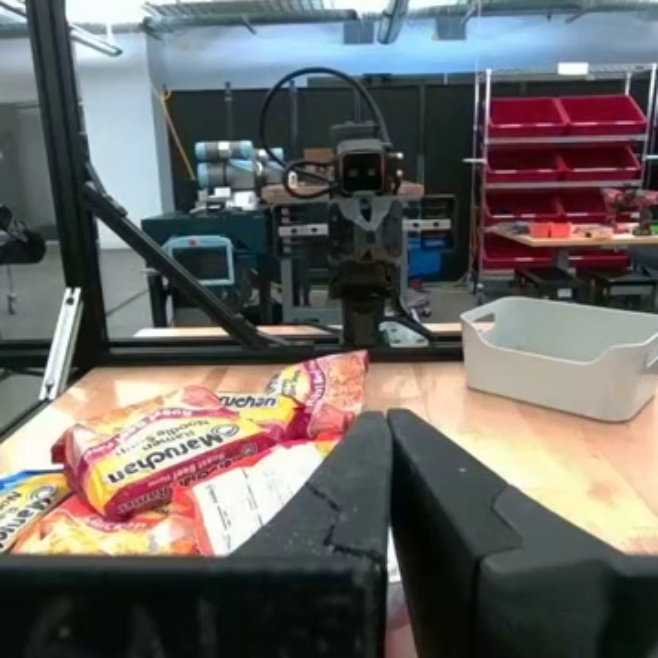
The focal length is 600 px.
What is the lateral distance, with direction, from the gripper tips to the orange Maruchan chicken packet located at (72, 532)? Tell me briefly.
Maybe 167 millimetres left.
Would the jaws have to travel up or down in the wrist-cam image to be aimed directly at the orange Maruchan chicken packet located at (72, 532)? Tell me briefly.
Should be down.
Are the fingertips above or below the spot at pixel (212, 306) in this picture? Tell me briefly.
In the picture, the fingertips are below the spot at pixel (212, 306).
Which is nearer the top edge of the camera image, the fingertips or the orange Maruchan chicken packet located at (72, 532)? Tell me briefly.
The fingertips are nearer the top of the camera image than the orange Maruchan chicken packet located at (72, 532).
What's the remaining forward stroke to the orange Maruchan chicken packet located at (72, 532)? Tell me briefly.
About 202 millimetres, forward only.
